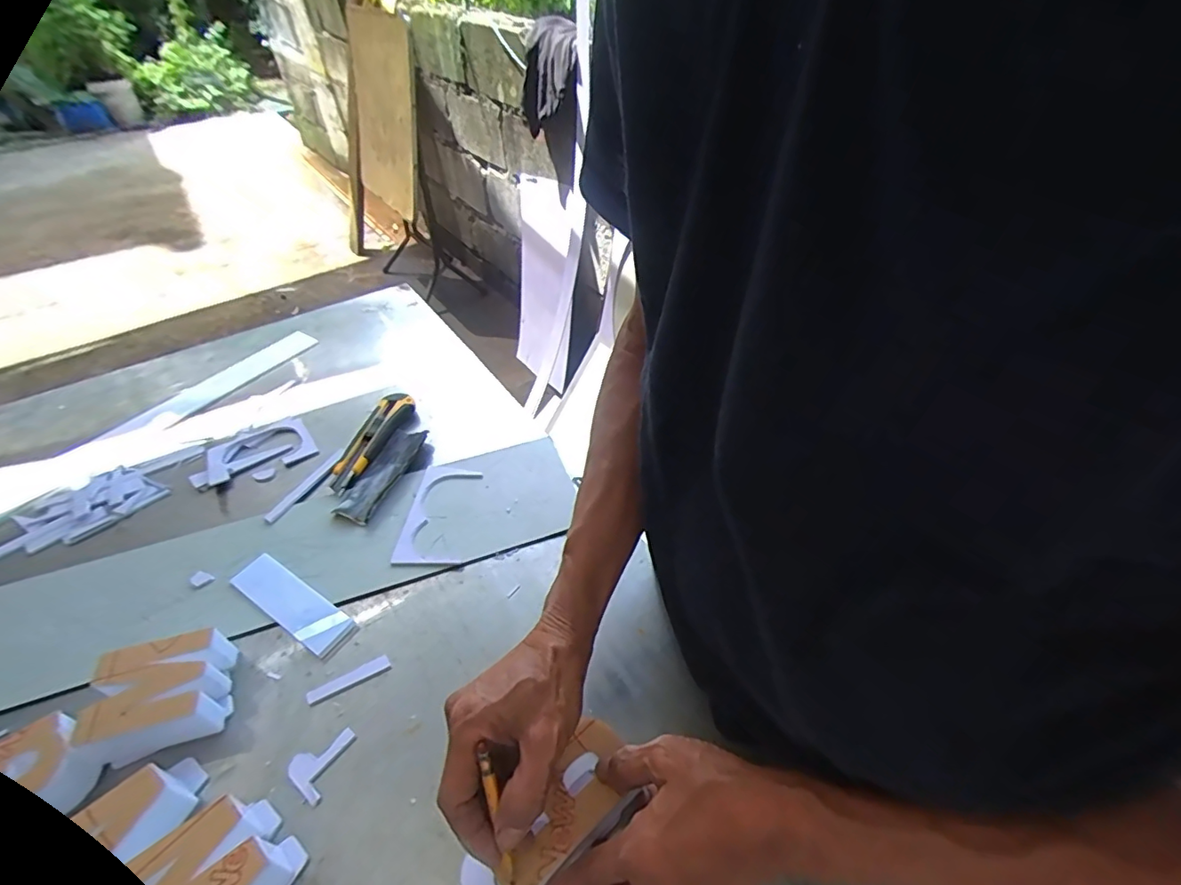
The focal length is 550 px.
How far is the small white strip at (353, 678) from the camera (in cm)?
46.0
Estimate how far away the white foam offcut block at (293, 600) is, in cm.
50.8
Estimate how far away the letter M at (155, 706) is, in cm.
43.1
